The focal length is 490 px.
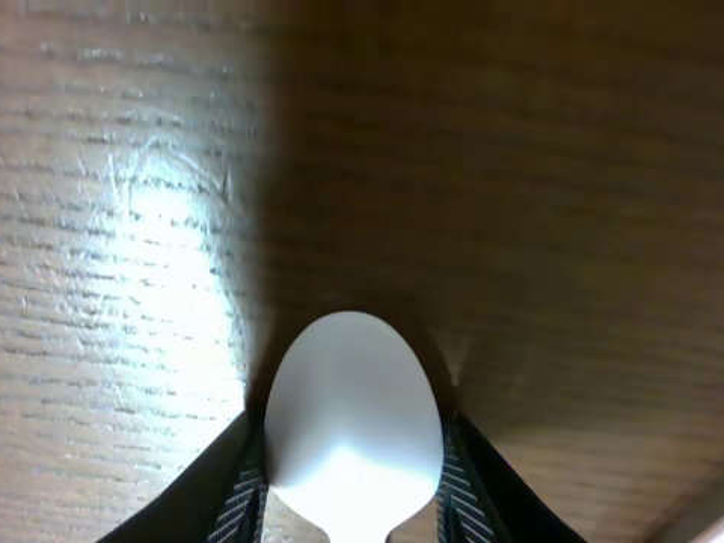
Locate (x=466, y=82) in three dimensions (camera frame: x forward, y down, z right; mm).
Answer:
(65, -25, 14)

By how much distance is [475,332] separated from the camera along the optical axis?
85 millimetres

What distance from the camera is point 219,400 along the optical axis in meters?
0.092

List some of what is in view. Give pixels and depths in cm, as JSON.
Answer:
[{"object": "white spoon", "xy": [352, 408], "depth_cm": 8.0}]

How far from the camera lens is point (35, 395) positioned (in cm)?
9.2

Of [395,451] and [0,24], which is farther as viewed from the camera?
[395,451]

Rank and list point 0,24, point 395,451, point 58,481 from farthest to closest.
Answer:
point 58,481, point 395,451, point 0,24

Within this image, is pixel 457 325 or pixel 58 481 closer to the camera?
pixel 457 325

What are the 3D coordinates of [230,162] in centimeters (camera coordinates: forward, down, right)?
(7.0, -1.6, -1.9)

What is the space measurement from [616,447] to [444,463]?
0.038 meters

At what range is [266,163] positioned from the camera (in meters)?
0.070

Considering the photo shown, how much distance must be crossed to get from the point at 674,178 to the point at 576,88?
0.068 ft

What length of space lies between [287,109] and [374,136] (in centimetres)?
1.3

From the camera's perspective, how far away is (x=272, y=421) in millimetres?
89

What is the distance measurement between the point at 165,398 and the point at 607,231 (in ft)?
0.271

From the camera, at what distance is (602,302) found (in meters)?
0.082

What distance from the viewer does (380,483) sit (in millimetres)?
82

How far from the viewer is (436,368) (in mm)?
88
